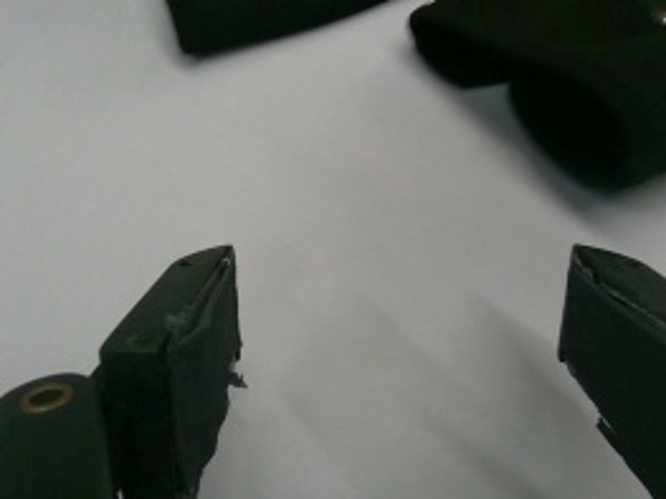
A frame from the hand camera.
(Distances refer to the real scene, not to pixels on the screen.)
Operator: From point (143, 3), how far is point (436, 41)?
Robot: 0.106 m
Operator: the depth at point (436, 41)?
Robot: 0.162 m
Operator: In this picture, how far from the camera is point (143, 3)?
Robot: 0.196 m
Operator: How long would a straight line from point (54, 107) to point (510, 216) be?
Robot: 0.140 m
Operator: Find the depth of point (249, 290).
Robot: 0.132 m
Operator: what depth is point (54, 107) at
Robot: 0.172 m
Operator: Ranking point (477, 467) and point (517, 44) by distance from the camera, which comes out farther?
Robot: Point (517, 44)
